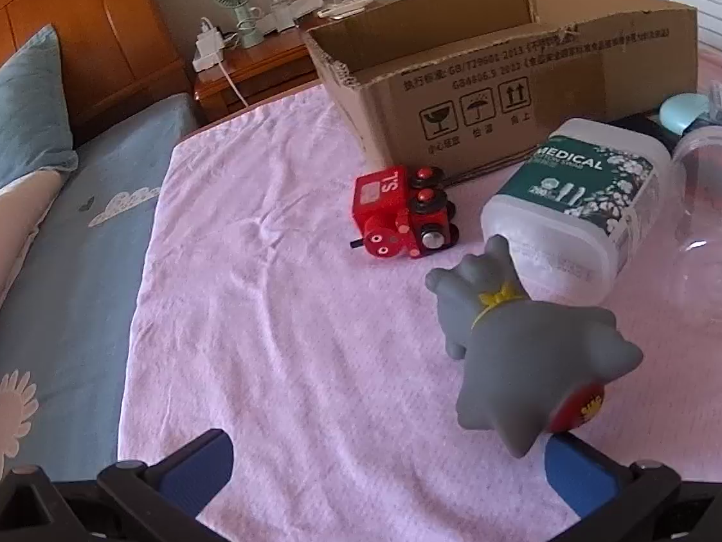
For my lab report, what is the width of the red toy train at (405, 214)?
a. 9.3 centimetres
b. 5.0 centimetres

b. 5.0 centimetres

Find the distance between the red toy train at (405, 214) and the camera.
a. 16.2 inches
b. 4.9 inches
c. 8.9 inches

c. 8.9 inches

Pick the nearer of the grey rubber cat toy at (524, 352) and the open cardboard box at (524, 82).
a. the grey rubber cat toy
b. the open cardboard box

a. the grey rubber cat toy

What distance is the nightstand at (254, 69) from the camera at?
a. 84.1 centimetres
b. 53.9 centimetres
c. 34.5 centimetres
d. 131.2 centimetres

a. 84.1 centimetres

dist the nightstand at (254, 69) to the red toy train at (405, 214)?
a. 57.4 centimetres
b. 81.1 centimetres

b. 81.1 centimetres

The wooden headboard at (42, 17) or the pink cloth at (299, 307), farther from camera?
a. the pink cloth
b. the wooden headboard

b. the wooden headboard

